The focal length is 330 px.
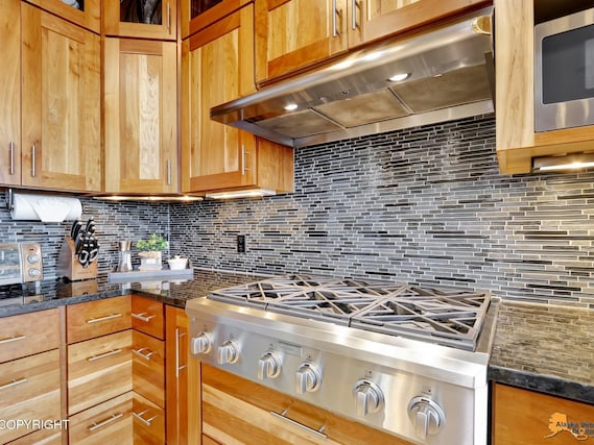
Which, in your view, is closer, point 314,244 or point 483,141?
point 483,141

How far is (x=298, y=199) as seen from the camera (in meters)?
1.74

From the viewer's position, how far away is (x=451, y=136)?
51.7 inches

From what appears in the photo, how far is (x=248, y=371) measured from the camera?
42.2 inches

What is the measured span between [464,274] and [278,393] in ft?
2.68

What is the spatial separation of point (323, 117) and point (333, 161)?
0.96 ft

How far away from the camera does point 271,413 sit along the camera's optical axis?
105 cm

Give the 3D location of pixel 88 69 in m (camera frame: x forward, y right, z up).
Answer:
(1.69, -1.09, 0.80)

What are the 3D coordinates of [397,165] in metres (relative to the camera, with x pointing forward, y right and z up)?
(1.44, 0.43, 0.25)

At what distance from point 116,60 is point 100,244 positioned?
1.07 meters

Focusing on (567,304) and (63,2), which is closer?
(567,304)

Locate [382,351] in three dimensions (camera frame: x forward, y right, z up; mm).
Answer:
(803, 206, -312)

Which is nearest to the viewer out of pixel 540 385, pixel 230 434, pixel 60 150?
pixel 540 385

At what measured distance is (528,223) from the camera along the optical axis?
46.0 inches

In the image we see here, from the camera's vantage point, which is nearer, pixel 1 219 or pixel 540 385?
pixel 540 385

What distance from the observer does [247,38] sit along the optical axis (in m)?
1.46

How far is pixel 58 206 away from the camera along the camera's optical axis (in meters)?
1.75

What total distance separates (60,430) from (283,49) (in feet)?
5.95

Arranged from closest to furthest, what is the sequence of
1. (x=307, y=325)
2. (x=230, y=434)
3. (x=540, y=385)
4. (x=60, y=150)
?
(x=540, y=385) → (x=307, y=325) → (x=230, y=434) → (x=60, y=150)

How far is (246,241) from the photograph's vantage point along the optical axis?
1.93m

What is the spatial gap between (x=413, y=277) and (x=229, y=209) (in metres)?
1.13

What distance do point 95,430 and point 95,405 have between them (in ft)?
0.36

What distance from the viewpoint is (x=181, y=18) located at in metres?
1.77
